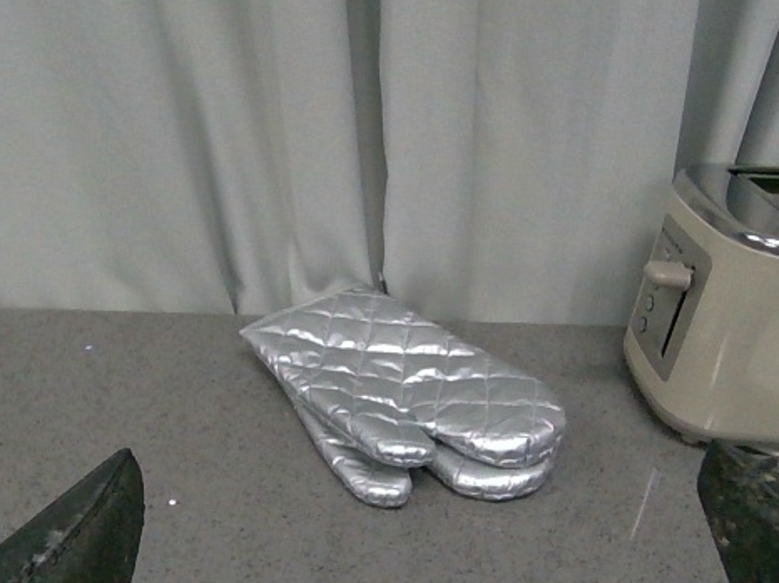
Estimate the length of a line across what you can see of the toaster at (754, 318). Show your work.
Physical size ≈ 23.0 cm
Edge pixels: (754, 167), (754, 446)
Apparent size = 446 - 167 = 279 px
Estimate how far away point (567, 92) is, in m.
0.566
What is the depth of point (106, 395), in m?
0.573
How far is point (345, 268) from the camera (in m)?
0.659
